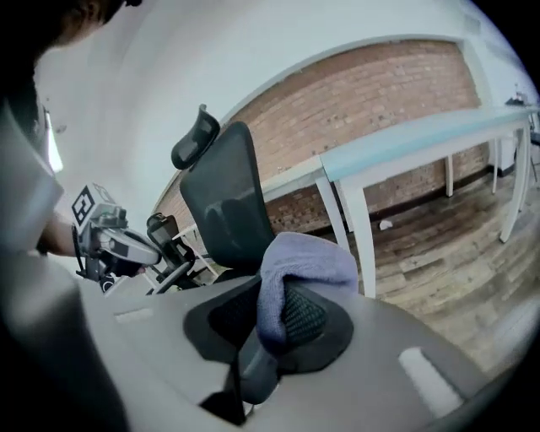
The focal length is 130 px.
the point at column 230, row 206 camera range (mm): 454
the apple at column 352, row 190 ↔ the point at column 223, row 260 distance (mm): No apple in view
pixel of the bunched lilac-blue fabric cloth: column 308, row 258
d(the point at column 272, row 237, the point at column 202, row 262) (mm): 2388
